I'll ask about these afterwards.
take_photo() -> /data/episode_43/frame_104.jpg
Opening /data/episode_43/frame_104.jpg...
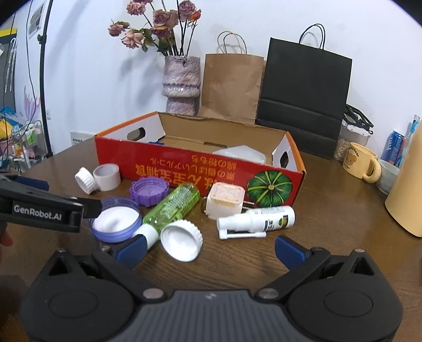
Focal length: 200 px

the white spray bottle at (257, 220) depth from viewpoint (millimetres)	221
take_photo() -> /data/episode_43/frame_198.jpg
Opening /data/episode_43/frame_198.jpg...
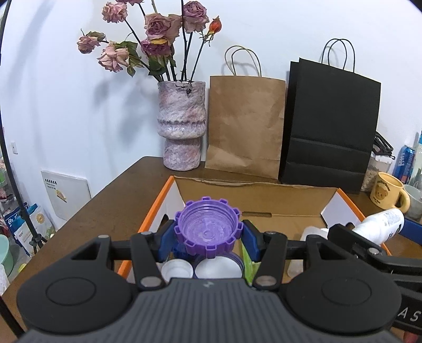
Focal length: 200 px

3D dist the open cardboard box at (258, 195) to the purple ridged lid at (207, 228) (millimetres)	228
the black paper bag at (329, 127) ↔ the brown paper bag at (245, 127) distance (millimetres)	227
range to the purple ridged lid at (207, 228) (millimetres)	154
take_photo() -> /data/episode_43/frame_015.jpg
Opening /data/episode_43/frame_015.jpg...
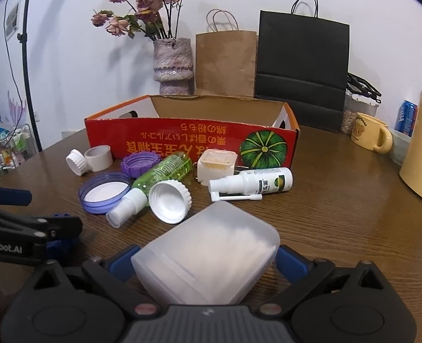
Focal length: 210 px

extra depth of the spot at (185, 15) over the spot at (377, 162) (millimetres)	258
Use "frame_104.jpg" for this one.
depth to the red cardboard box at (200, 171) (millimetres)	265
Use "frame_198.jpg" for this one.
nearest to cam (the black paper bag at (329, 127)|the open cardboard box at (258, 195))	open cardboard box
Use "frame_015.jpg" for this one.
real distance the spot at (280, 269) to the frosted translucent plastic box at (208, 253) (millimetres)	47
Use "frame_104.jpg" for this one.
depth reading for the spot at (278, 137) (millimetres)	430
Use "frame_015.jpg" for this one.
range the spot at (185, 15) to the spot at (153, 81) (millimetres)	305
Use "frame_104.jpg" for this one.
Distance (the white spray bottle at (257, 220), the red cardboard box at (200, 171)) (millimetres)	101
